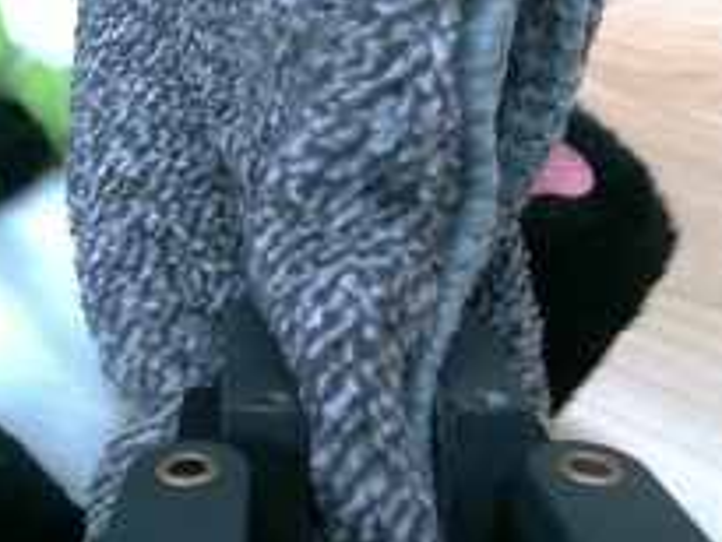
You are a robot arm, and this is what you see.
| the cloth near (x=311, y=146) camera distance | 8 centimeters |
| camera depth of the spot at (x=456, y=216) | 8 centimeters |
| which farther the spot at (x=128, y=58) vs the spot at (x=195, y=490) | The spot at (x=128, y=58) |
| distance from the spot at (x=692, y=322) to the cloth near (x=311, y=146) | 15 centimeters |
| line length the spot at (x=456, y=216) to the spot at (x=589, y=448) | 3 centimeters |
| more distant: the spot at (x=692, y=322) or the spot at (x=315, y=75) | The spot at (x=692, y=322) |
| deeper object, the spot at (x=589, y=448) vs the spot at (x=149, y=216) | The spot at (x=149, y=216) |
